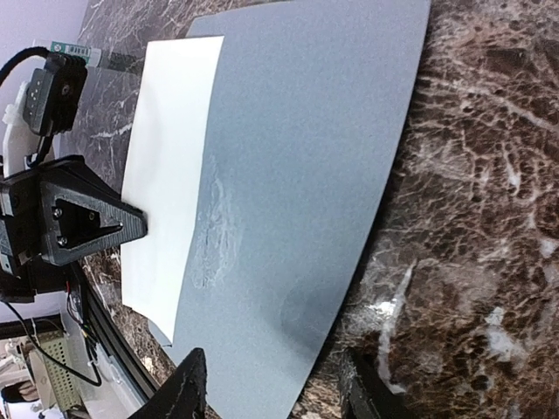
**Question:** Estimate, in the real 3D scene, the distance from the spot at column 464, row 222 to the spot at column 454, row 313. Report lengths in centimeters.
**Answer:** 2.7 centimeters

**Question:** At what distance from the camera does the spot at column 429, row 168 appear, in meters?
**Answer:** 0.079 meters

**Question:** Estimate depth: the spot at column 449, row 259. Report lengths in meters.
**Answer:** 0.075 meters

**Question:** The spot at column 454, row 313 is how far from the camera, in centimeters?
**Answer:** 7.4 centimeters

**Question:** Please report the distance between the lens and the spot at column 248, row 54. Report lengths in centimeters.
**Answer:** 12.0 centimeters

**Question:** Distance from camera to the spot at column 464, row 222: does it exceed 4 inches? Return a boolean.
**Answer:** false

